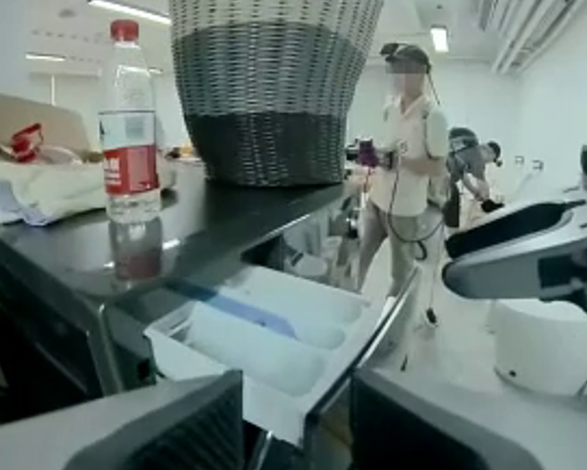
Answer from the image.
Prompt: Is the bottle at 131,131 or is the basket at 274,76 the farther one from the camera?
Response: the basket

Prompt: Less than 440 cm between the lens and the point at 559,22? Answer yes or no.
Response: yes

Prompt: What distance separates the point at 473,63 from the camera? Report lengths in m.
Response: 3.831 m

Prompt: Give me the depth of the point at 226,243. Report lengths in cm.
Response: 31.2 cm

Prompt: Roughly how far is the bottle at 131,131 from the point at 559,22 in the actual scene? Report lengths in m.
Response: 3.820 m

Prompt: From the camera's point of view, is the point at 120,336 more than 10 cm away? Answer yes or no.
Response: yes

